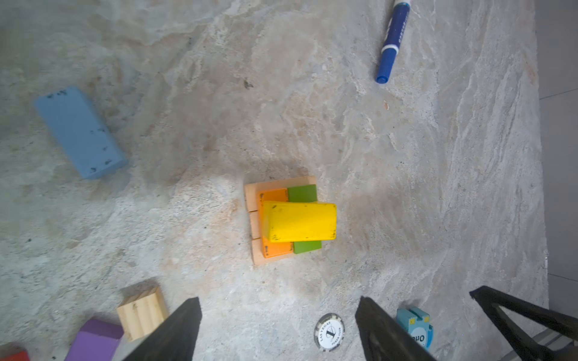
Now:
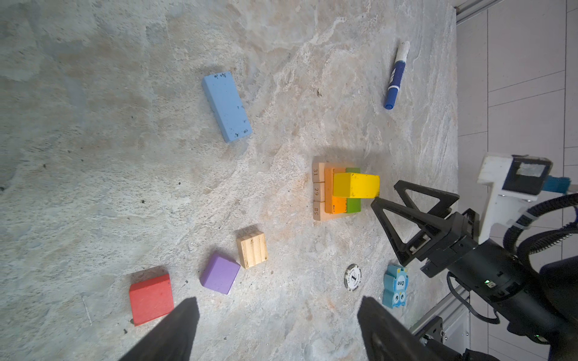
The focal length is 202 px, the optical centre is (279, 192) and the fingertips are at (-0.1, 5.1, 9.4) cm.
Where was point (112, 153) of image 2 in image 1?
out of view
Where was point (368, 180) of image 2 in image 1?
[309, 213]
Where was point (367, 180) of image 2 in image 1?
[306, 213]
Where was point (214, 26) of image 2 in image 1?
[59, 28]
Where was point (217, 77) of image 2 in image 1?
[52, 98]
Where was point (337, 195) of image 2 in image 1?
[264, 234]
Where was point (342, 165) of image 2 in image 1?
[288, 183]
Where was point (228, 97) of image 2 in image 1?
[75, 121]
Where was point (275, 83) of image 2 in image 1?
[169, 84]
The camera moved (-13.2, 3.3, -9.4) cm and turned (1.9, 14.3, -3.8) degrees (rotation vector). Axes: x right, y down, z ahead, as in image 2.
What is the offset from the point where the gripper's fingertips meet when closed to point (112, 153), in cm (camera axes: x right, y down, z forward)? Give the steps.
Same point in image 1: out of view, so can't triangulate
Estimated depth ≈ 17.0 cm
Right of the camera ≈ -14.0 cm
Down from the camera ≈ -3.1 cm
Offset = (right, down, depth) - fingertips = (-14.0, -3.1, 17.0) - (-0.1, 5.1, 9.4) = (-13.9, -8.2, 7.6) cm
Between the fingers? no
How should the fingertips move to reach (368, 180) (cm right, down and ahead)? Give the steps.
Same point in image 1: (309, 213)
Lens distortion: small
With the camera's turn undone = (309, 213) rotated by (-1.9, -14.3, 3.8) degrees = (257, 220)
Disparity in x = 257 - 368 = -111 px
Pixels from centre = 257 - 279 = -22 px
Depth = (focal length × move right - pixels from centre × move ahead) / disparity = (202 × (-13.2) - (-22) × (-9.4)) / (-111) = (-2666.4 - 206.8) / (-111) = -2873.2 / (-111) = 25.9 cm
Right of the camera ≈ 11.5 cm
Down from the camera ≈ -1.3 cm
Offset = (right, down, depth) - fingertips = (11.5, -1.3, 25.9) - (-0.1, 5.1, 9.4) = (11.6, -6.4, 16.5) cm
Between the fingers? no
